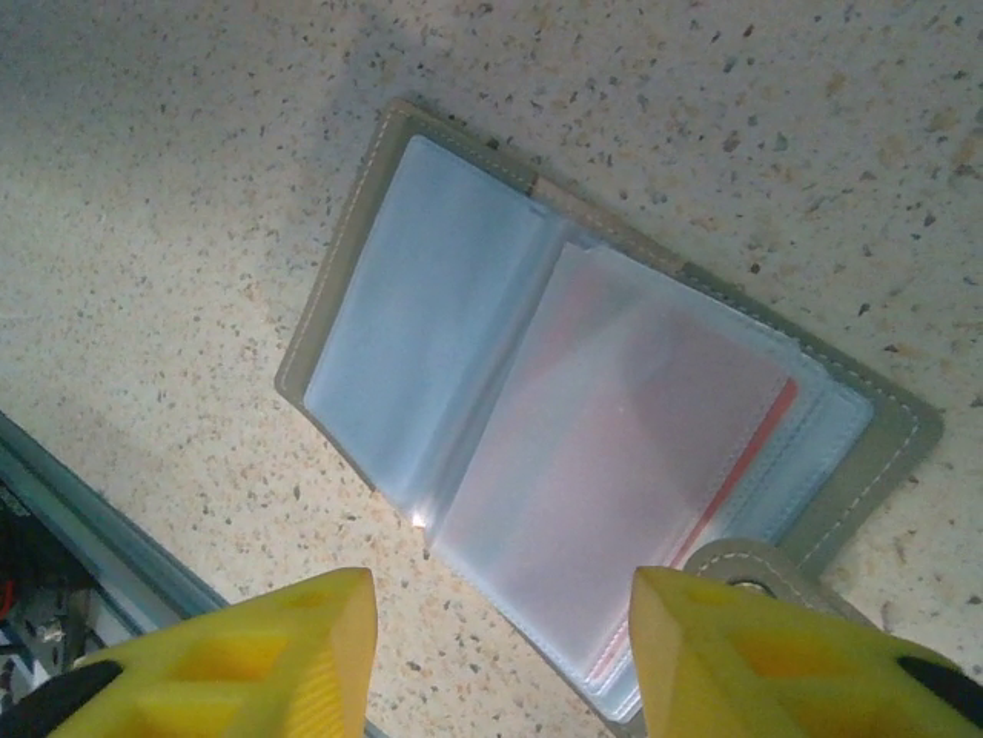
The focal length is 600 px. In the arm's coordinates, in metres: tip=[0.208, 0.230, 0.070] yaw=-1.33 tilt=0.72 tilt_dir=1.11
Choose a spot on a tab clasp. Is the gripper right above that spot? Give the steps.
Tab clasp: pixel (753, 561)
Where the gripper would land: (634, 521)
Gap right in the image ≈ 0.029 m
Gap up in the image ≈ -0.001 m
Image right, in the arm's axes = (cos(yaw), sin(yaw)) = (cos(-1.33), sin(-1.33)) = (0.238, -0.971)
Image up, in the arm's axes = (-sin(yaw), cos(yaw)) = (0.971, 0.238)
Move = gap right × image right + gap up × image up = 0.029 × (0.238, -0.971) + (-0.001) × (0.971, 0.238) = (0.006, -0.028) m
Goal = tip + move = (0.208, 0.230) + (0.006, -0.028) = (0.214, 0.202) m
Distance to move = √(0.006² + (-0.028)²) = 0.029 m
Lined up (within 0.02 m)? 0.029 ≥ 0.02, so no
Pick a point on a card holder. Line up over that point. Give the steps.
Card holder: pixel (599, 417)
Where the gripper would land: (634, 521)
Gap right in the image ≈ -0.008 m
Gap up in the image ≈ 0.025 m
Image right, in the arm's axes = (cos(yaw), sin(yaw)) = (cos(-1.33), sin(-1.33)) = (0.238, -0.971)
Image up, in the arm's axes = (-sin(yaw), cos(yaw)) = (0.971, 0.238)
Move = gap right × image right + gap up × image up = -0.008 × (0.238, -0.971) + 0.025 × (0.971, 0.238) = (0.022, 0.014) m
Goal = tip + move = (0.208, 0.230) + (0.022, 0.014) = (0.230, 0.244) m
Distance to move = √(0.022² + 0.014²) = 0.026 m
Lined up before the move (within 0.02 m)? 0.026 ≥ 0.02, so no
